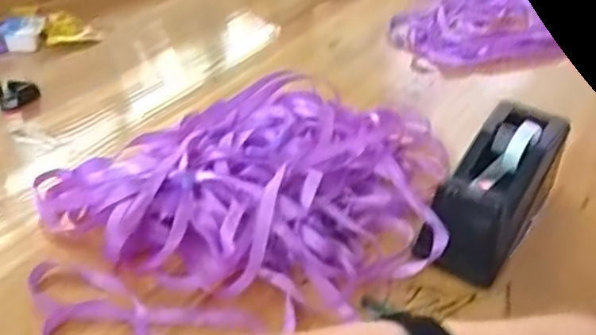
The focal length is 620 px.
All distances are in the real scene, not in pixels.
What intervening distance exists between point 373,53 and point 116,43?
306 millimetres

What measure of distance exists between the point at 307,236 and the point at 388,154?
0.11 meters

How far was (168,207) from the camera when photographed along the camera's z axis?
1.430 feet

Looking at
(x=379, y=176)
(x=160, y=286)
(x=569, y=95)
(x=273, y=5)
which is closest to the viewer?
(x=160, y=286)

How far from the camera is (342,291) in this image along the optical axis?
39.7cm

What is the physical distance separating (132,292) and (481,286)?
0.23 m

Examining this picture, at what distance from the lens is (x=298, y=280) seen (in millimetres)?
421

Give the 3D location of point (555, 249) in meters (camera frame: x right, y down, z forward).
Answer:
(0.186, 0.060, 0.448)

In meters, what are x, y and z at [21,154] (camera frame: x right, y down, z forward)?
(-0.264, -0.013, 0.590)

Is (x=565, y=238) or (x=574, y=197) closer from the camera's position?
(x=565, y=238)

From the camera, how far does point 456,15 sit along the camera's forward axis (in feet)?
2.64

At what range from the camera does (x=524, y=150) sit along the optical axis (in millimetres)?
447

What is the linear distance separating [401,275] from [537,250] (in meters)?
0.11

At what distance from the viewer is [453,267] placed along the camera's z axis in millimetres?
408

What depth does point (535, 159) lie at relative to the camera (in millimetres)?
457

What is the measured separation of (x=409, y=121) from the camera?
21.60 inches

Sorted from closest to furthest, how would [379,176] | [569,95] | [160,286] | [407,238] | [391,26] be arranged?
[160,286], [407,238], [379,176], [569,95], [391,26]

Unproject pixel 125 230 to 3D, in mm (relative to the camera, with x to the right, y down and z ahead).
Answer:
(-114, 42, 411)

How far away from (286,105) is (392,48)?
11.82 inches

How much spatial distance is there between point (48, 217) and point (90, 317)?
0.362 feet

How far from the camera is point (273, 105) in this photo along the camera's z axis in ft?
1.70

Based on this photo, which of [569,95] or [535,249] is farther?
[569,95]
